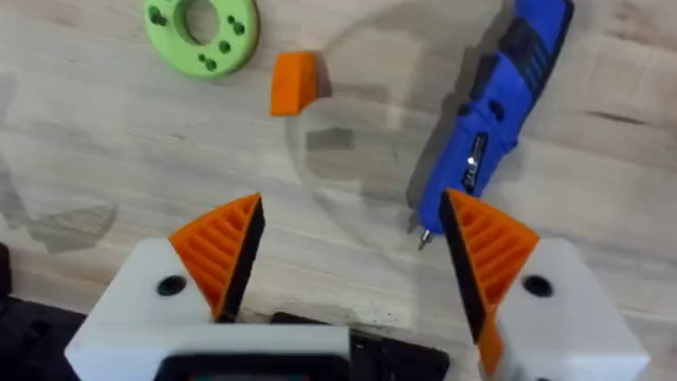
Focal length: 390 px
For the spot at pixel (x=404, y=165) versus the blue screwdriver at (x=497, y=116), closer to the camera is the blue screwdriver at (x=497, y=116).
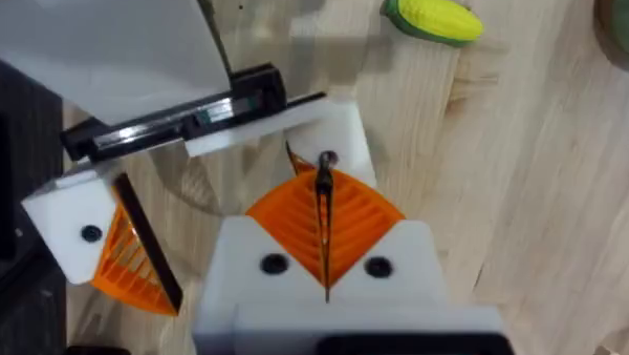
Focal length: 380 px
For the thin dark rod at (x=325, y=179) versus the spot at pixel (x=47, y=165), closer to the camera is the thin dark rod at (x=325, y=179).
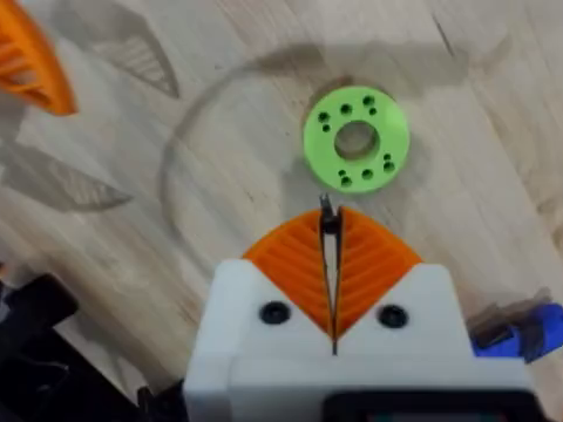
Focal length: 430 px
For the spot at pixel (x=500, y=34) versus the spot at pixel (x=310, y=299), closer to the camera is the spot at pixel (x=310, y=299).
